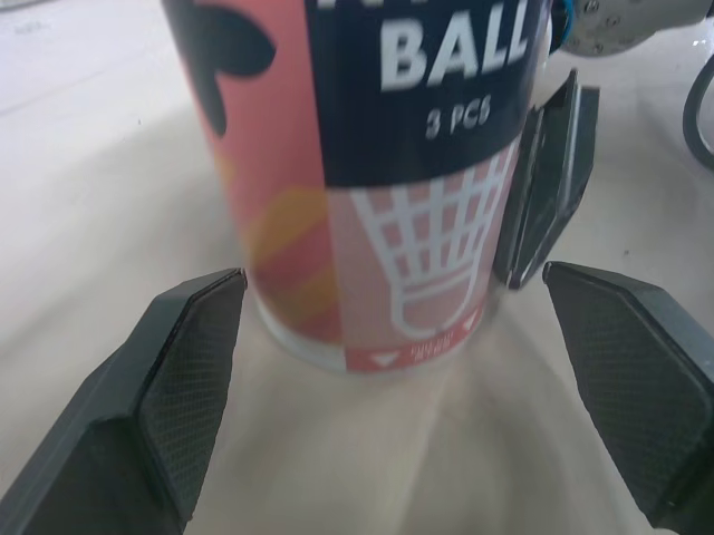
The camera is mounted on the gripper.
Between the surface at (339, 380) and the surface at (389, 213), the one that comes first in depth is the surface at (389, 213).
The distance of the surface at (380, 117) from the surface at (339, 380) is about 0.067 m.
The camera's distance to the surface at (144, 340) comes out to 0.064 m.
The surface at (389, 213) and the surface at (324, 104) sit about 0.020 m from each other.
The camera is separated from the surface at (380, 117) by 0.062 m.
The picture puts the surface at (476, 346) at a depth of 0.112 m.
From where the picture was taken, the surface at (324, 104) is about 0.061 m away.
